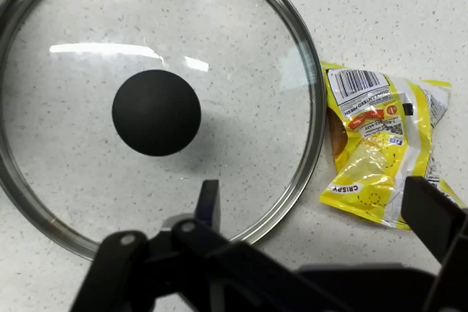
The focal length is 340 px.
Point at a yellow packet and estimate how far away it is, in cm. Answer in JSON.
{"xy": [374, 152], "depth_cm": 27.8}
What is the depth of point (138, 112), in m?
0.226
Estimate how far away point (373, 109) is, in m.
0.278
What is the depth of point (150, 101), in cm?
22.6
